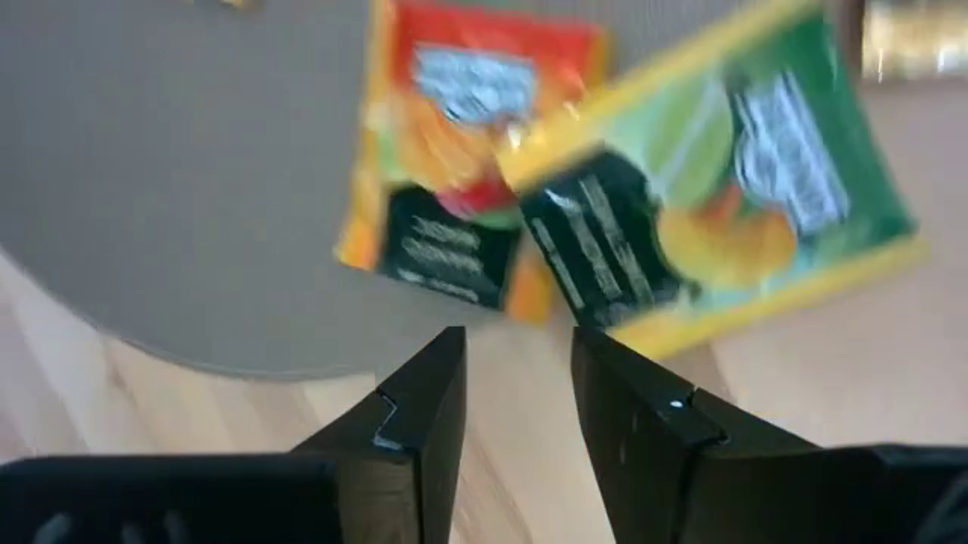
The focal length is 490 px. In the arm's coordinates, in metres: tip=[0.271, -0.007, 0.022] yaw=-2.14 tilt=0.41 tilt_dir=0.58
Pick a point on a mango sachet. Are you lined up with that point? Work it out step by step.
Mango sachet: pixel (714, 209)
Going straight down, the gripper lands at: (555, 325)
Error right in the image ≈ 0.036 m
Error up in the image ≈ 0.031 m
Image right, in the arm's axes = (cos(yaw), sin(yaw)) = (cos(-2.14), sin(-2.14)) = (-0.539, -0.842)
Image up, in the arm's axes = (-sin(yaw), cos(yaw)) = (0.842, -0.539)
Move = error right × image right + error up × image up = 0.036 × (-0.539, -0.842) + 0.031 × (0.842, -0.539) = (0.007, -0.047) m
Target = tip + move = (0.271, -0.007) + (0.007, -0.047) = (0.278, -0.054) m
Length of the move = √(0.007² + (-0.047)²) = 0.048 m
Lined up (within 0.02 m)? 0.048 ≥ 0.02, so no
